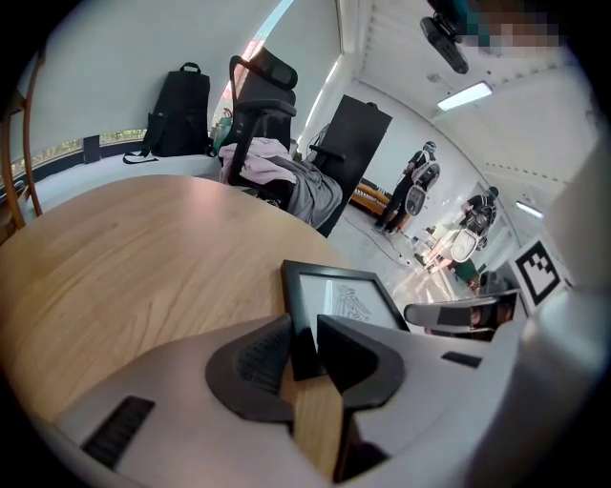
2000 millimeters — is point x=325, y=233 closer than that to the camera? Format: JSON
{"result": true}

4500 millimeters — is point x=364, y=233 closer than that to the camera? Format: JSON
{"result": true}

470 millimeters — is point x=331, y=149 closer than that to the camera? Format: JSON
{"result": false}

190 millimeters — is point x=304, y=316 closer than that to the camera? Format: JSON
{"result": true}

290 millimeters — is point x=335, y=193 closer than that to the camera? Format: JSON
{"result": false}

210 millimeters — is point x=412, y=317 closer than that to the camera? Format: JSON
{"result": true}

